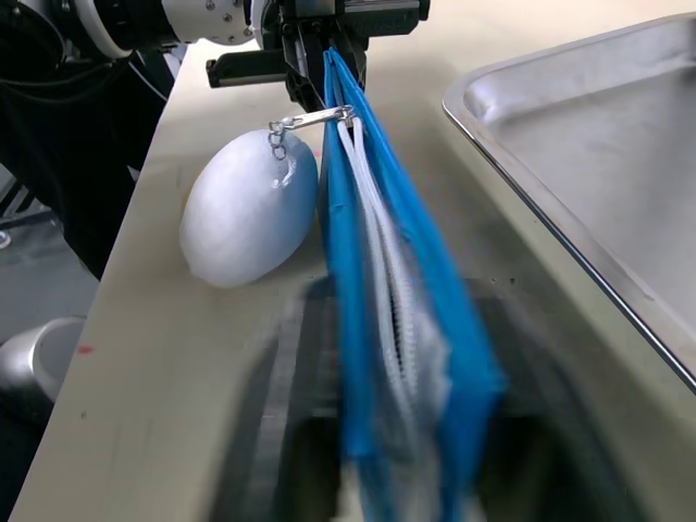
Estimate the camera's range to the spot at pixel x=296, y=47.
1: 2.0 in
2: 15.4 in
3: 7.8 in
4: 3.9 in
3
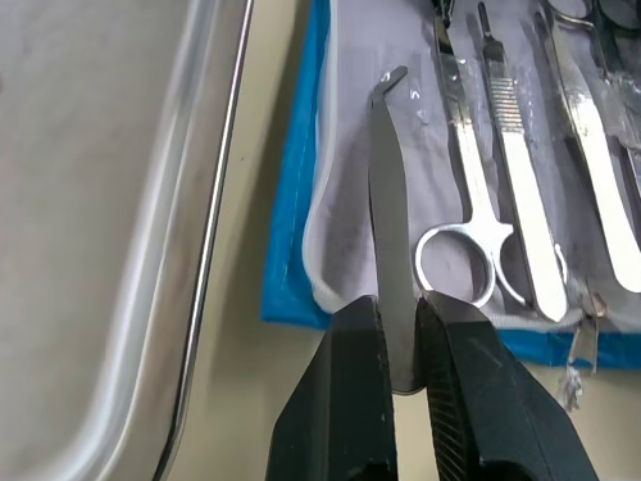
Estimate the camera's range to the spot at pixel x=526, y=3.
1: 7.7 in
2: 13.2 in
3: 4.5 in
1
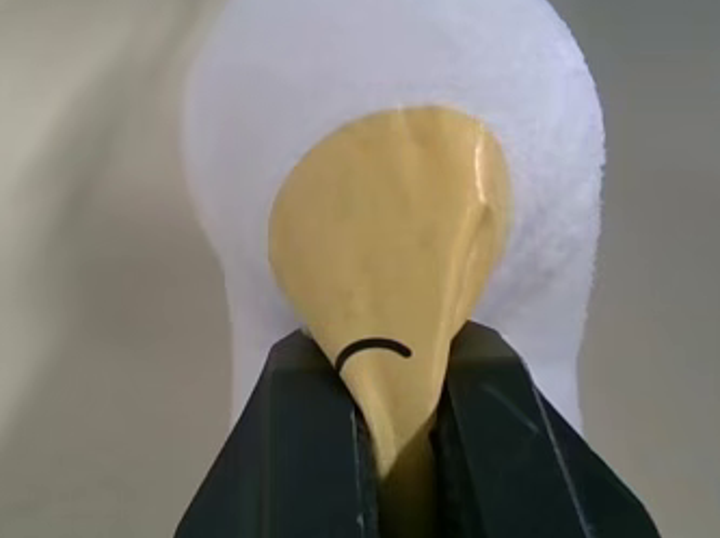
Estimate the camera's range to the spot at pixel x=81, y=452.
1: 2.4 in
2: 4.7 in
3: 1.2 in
2
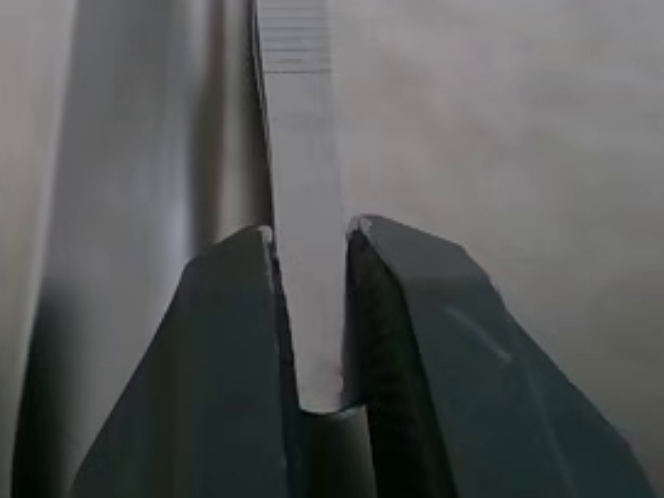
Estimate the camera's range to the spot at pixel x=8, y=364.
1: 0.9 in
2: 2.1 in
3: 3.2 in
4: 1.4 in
3
